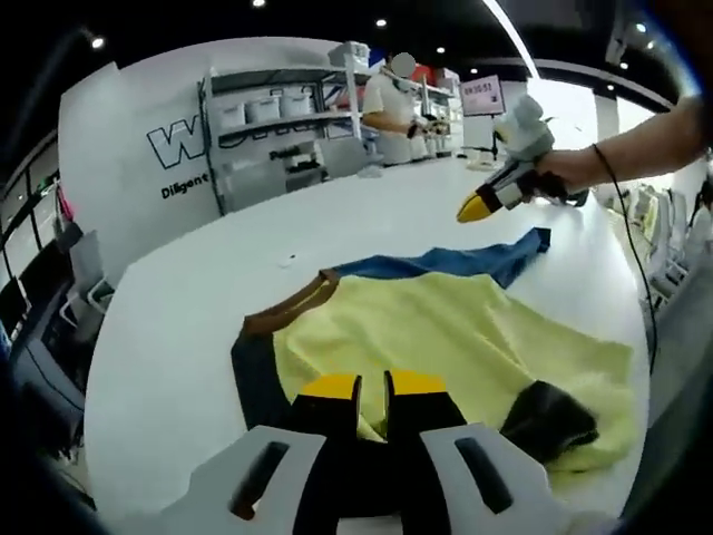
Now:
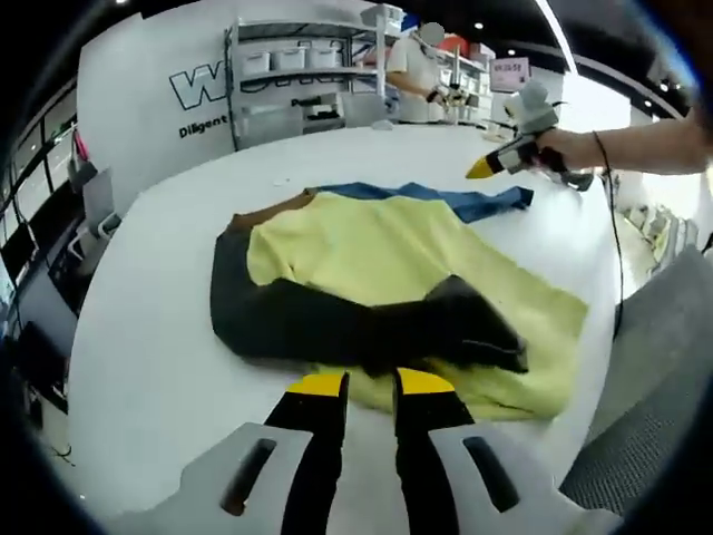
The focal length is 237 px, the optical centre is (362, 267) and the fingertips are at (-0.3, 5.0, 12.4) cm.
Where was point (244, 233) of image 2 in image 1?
[265, 343]
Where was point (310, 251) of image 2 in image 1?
[356, 365]
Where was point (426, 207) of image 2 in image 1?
[470, 286]
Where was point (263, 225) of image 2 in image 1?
[288, 335]
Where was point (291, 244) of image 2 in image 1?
[330, 360]
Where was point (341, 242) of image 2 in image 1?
[389, 345]
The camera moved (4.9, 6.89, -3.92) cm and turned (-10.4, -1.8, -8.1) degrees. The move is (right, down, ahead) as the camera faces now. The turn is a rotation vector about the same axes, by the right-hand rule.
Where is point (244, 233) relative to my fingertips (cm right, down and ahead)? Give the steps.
In image 1: (265, 343)
Lens distortion: too large to triangulate
Depth: about 27.5 cm
Right of the camera: about -15.1 cm
Down from the camera: about -4.3 cm
Offset = (right, down, depth) - fingertips = (-15.1, -4.3, 27.5) - (-0.3, 5.0, 12.4) = (-14.8, -9.3, 15.1) cm
If I closed now, would that point be between the fingertips? no
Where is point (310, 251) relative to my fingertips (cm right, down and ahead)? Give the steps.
In image 1: (356, 365)
Lens distortion: too large to triangulate
Depth: about 24.7 cm
Right of the camera = (x - centre x) * depth / focal length = (310 - 362) * 24.7 / 237 = -5.4 cm
Down from the camera = (y - centre y) * depth / focal length = (251 - 267) * 24.7 / 237 = -1.7 cm
Offset = (right, down, depth) - fingertips = (-5.4, -1.7, 24.7) - (-0.3, 5.0, 12.4) = (-5.1, -6.7, 12.3) cm
If I closed now, would that point be between the fingertips? no
